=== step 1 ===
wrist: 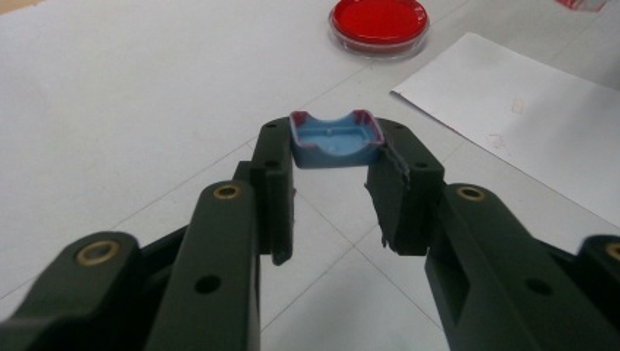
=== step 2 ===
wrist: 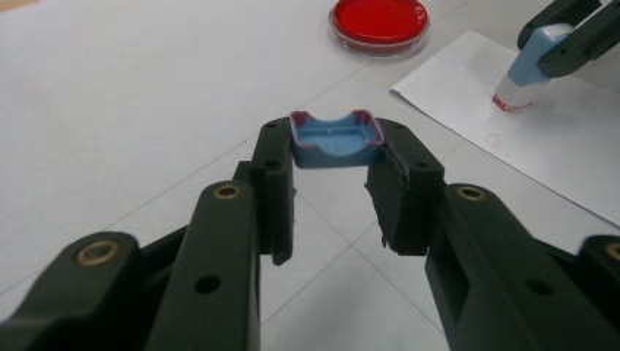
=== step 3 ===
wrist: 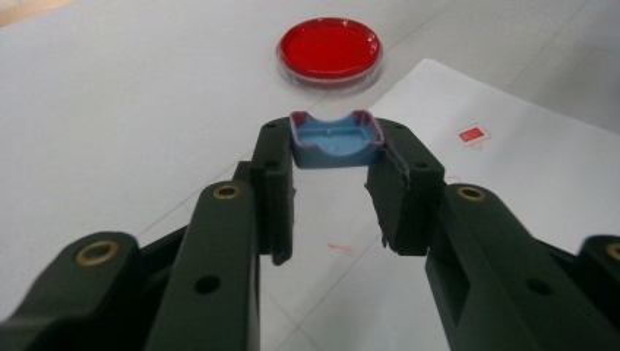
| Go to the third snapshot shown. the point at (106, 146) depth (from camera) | 0.204 m |
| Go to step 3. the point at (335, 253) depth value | 0.158 m |
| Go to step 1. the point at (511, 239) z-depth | 0.061 m |
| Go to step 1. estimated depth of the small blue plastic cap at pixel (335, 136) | 0.090 m |
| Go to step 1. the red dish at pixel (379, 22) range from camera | 0.251 m |
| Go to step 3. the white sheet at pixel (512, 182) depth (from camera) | 0.179 m |
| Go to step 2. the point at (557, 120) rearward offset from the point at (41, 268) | 0.048 m |
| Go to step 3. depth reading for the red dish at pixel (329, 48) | 0.239 m |
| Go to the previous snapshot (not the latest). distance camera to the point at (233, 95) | 0.224 m |
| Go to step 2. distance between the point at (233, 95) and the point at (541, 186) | 0.200 m |
